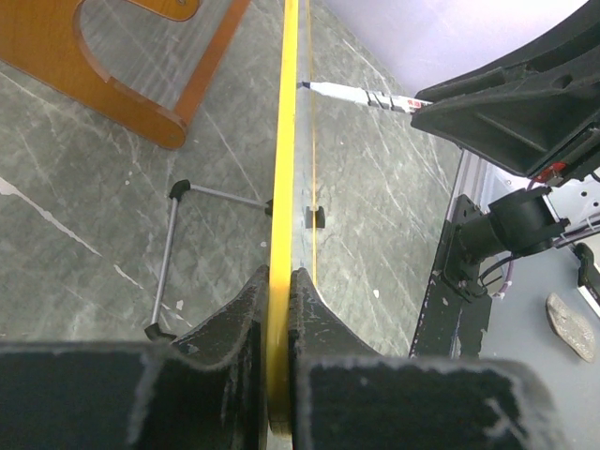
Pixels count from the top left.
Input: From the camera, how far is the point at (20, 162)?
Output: That's 32 cm.
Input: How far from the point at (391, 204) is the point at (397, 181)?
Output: My estimate is 5 cm.
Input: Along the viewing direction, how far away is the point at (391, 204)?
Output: Depth: 58 cm.
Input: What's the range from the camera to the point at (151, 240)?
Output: 36 cm or so.
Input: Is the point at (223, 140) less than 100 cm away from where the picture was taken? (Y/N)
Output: Y.
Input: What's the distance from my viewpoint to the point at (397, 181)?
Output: Its depth is about 62 cm.
